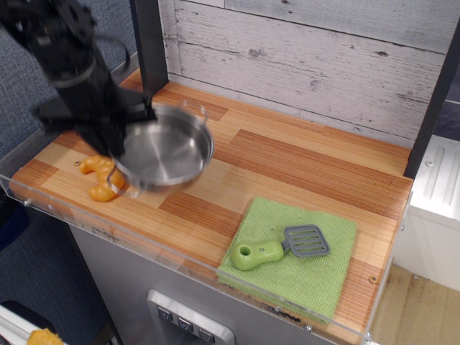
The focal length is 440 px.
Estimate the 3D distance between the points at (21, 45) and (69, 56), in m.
0.033
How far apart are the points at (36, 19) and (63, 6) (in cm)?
4.0
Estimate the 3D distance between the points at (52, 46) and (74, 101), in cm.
5.7
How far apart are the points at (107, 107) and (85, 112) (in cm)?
1.8
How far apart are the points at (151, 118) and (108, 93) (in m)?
0.041
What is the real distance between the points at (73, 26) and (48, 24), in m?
0.023
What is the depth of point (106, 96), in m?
0.367
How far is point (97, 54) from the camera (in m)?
0.358
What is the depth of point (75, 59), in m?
0.314
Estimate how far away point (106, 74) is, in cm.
37.4
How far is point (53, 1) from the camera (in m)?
0.272
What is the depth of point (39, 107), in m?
0.372
